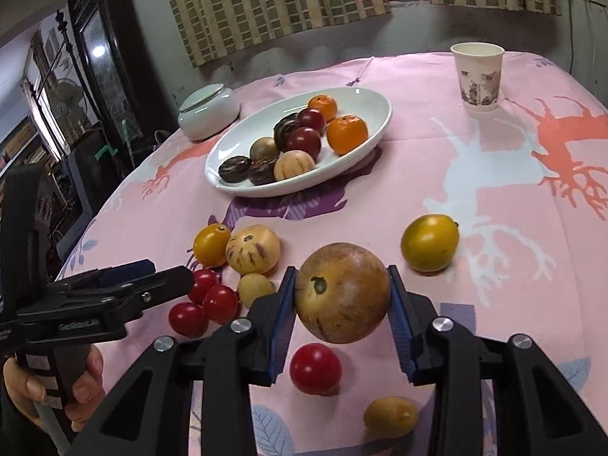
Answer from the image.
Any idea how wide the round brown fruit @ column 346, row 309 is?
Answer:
3.8 centimeters.
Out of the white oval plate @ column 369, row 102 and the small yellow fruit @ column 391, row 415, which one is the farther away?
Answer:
The white oval plate.
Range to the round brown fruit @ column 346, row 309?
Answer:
9.6 centimeters.
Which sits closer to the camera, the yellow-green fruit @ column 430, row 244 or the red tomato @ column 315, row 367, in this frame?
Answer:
The red tomato.
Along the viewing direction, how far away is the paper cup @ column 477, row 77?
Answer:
28.1 centimeters.
